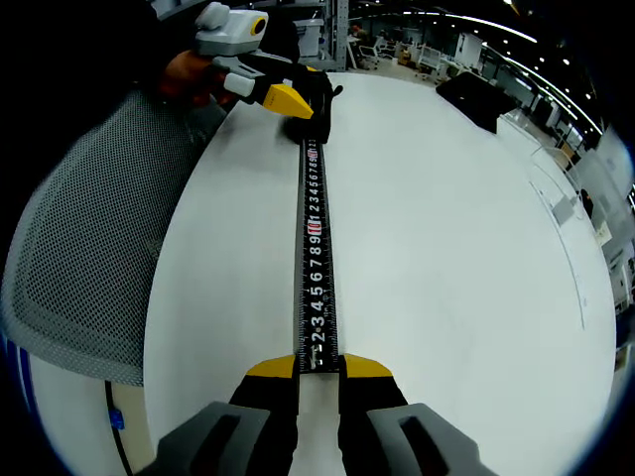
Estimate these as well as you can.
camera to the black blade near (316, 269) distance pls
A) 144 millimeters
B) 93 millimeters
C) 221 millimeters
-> A) 144 millimeters
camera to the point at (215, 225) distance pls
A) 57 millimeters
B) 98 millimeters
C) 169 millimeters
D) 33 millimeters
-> C) 169 millimeters
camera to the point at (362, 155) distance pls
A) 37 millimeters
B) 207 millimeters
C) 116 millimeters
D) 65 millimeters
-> B) 207 millimeters
